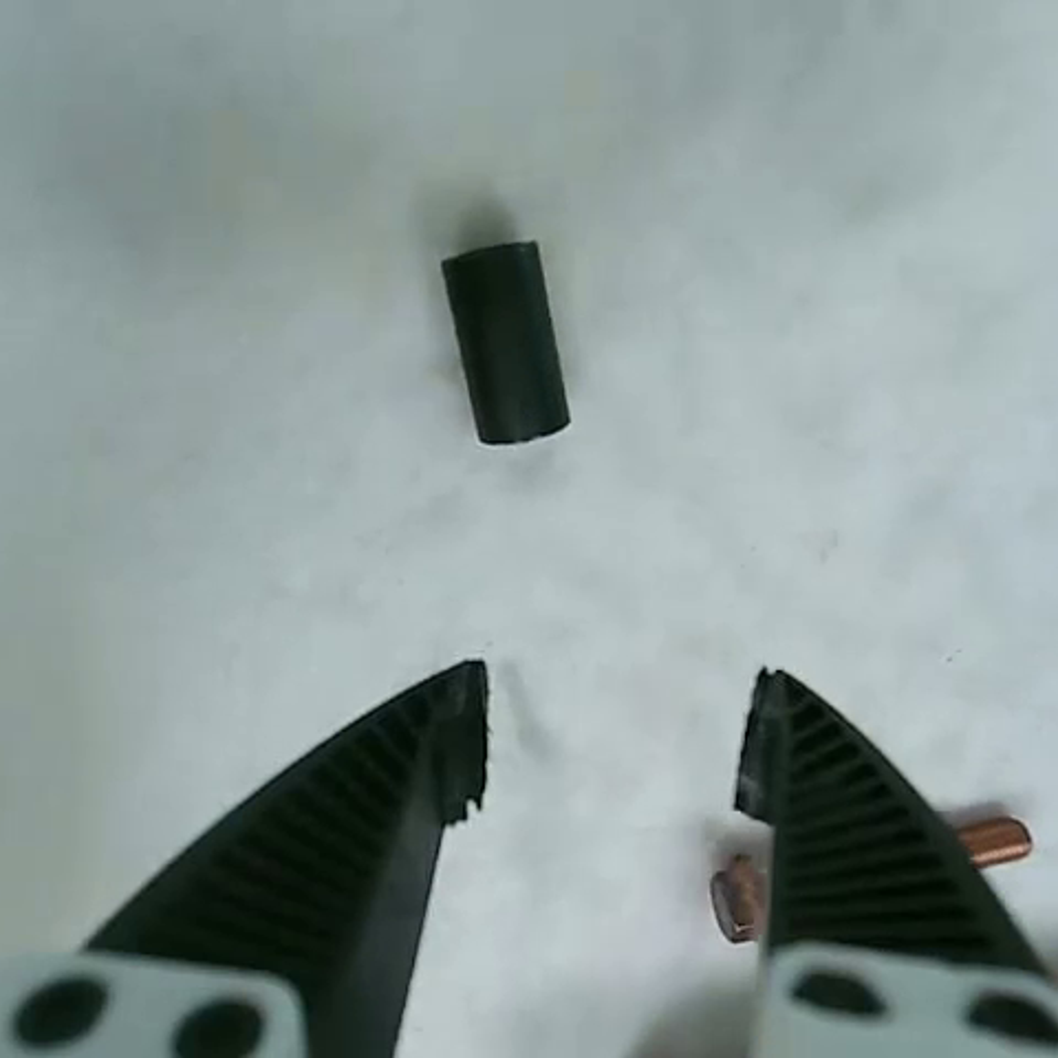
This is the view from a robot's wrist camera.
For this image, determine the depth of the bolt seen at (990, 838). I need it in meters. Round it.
around 0.22 m

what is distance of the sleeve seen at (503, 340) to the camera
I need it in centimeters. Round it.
around 17 cm

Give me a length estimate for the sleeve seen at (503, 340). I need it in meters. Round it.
around 0.03 m

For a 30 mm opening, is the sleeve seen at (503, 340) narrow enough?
yes

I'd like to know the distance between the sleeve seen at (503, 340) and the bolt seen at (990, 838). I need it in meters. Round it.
around 0.16 m

